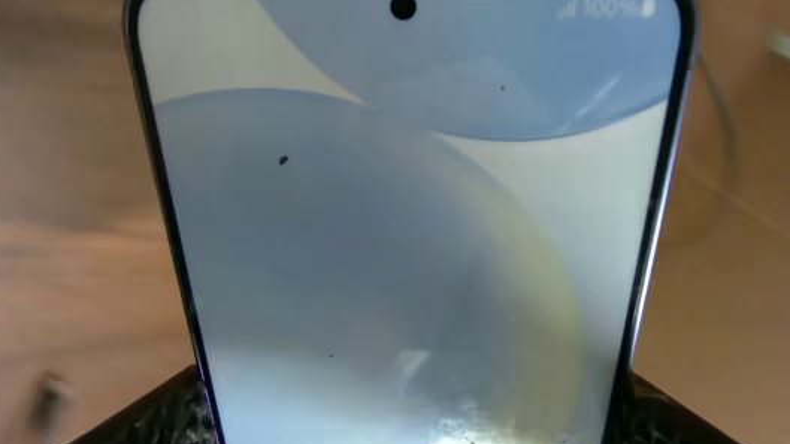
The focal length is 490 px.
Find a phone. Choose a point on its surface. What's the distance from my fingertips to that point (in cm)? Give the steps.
Where the fingertips would meet: pixel (416, 392), depth ≈ 9.5 cm
Phone: pixel (411, 112), depth ≈ 7.0 cm
Ahead = object depth − fingertip depth = 7.0 − 9.5 = -2.5 cm
Right of the fingertips ≈ 0.0 cm
Down from the fingertips ≈ -4.9 cm
Total distance = √(ahead² + right² + down²) = √((-2.5)² + 0.0² + (-4.9)²) = 5.5 cm
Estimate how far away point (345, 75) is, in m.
0.069
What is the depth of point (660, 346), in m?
0.835
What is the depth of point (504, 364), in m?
0.086
